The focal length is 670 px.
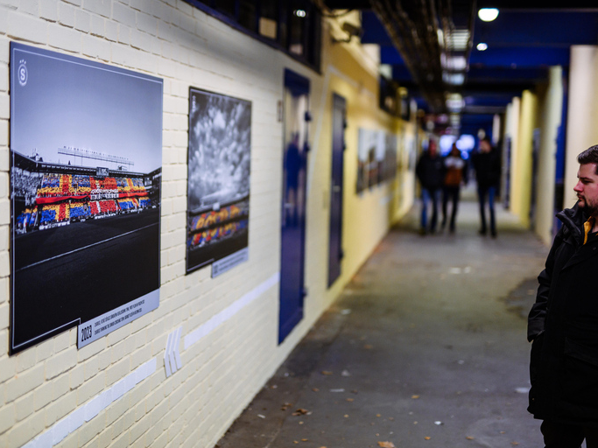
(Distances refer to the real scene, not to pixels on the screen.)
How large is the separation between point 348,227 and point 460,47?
3.07 meters

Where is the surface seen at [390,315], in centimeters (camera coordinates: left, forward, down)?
(-107, 781, 107)

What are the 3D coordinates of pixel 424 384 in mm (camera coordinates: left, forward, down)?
(-1030, 5481, 1322)

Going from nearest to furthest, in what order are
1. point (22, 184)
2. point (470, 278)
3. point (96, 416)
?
point (22, 184), point (96, 416), point (470, 278)

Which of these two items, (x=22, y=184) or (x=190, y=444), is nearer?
(x=22, y=184)

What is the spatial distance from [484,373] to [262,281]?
2116 mm

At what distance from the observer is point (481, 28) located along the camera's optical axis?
930 cm

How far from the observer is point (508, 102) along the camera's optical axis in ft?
78.3

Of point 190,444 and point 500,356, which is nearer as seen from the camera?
point 190,444

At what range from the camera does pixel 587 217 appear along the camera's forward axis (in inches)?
118

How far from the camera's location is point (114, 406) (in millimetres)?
2983

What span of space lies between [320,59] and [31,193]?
528 cm

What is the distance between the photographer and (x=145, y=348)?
10.8ft

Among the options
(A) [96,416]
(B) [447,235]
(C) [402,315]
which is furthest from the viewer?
(B) [447,235]

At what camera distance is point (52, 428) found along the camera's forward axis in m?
2.50

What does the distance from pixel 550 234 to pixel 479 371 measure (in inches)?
318

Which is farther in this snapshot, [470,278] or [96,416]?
[470,278]

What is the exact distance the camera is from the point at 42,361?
242 centimetres

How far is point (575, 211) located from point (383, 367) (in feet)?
10.5

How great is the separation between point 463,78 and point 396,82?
3688mm

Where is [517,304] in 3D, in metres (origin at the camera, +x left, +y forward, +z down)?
(-2.74, 8.34, 1.01)

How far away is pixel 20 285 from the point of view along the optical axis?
2263mm

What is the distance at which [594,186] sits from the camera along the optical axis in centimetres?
288
